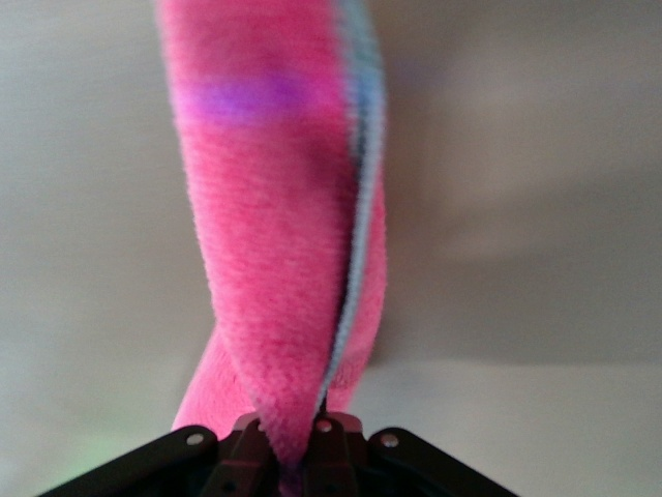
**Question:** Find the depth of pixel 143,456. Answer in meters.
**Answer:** 0.102 m

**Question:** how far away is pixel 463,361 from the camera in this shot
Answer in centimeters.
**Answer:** 17.0 cm

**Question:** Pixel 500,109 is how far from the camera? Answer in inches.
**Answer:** 4.3 in

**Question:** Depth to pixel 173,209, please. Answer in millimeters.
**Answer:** 157 mm

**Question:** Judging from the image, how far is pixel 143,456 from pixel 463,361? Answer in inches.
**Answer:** 4.9 in

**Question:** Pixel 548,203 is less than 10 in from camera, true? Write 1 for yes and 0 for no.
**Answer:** 1

